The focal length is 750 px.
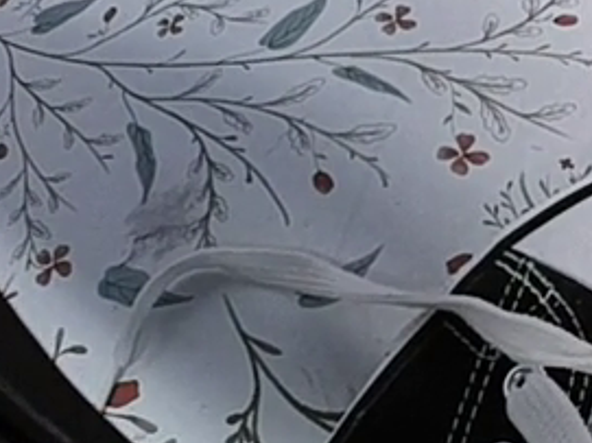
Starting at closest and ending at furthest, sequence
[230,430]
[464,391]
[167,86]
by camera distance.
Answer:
[464,391] → [230,430] → [167,86]

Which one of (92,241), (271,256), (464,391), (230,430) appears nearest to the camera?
(464,391)

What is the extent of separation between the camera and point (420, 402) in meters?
0.149

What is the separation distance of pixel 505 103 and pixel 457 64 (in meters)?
0.023

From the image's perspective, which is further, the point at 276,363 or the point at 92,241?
the point at 92,241

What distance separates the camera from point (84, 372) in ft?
0.686

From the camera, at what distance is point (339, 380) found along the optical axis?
0.188 metres

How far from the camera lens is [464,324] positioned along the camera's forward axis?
0.500 ft

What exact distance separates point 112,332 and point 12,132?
10.4cm

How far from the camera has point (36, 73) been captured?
11.26 inches

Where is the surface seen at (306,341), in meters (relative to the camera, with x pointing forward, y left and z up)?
(0.196, -0.003, -0.032)

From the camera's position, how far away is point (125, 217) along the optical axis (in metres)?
0.234

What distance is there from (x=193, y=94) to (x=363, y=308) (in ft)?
0.338

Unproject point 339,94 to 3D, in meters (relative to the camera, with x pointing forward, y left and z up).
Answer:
(0.237, -0.014, 0.041)

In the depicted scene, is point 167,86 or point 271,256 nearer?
point 271,256

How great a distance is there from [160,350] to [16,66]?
0.504 ft

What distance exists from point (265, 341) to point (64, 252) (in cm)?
7.9

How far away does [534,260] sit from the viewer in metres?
0.153

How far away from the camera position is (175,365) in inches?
7.98

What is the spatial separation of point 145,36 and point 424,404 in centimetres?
19.0

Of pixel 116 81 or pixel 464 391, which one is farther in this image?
pixel 116 81

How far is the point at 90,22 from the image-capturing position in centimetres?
29.2

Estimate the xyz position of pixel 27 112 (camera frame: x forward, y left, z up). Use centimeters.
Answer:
(27.4, 10.4, 4.2)
